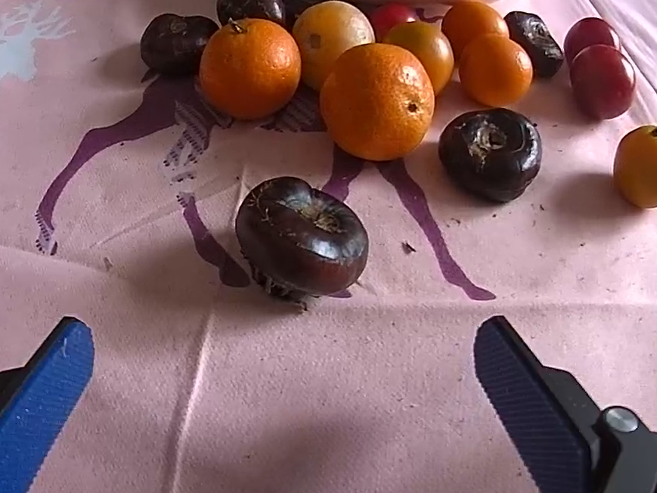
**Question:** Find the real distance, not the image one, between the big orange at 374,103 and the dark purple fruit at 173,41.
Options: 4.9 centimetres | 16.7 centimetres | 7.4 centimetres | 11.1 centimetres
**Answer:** 11.1 centimetres

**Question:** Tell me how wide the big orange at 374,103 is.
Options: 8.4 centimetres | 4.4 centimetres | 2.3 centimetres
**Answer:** 4.4 centimetres

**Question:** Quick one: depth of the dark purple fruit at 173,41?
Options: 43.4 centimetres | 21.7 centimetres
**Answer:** 21.7 centimetres

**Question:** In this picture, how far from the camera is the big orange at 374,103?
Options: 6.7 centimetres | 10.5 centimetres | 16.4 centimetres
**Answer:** 16.4 centimetres

